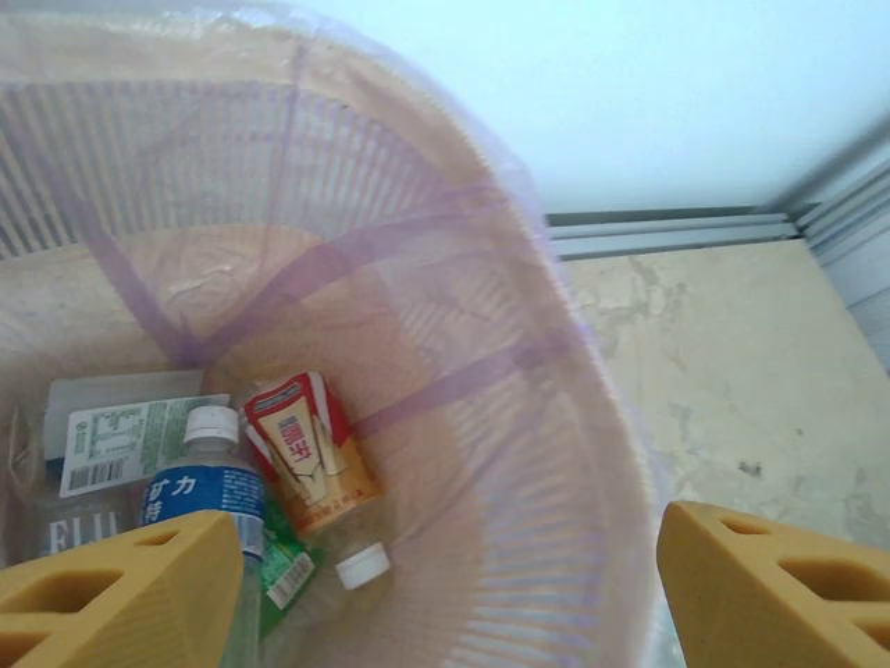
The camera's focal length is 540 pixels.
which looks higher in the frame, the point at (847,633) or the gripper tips The gripper tips.
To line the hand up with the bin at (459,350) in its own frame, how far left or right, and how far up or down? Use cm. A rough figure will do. 1 to the right, then 4 down
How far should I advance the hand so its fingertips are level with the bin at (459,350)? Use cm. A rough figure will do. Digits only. 13
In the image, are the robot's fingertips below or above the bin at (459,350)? Below.
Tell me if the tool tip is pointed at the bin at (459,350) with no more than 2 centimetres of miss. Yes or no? No.
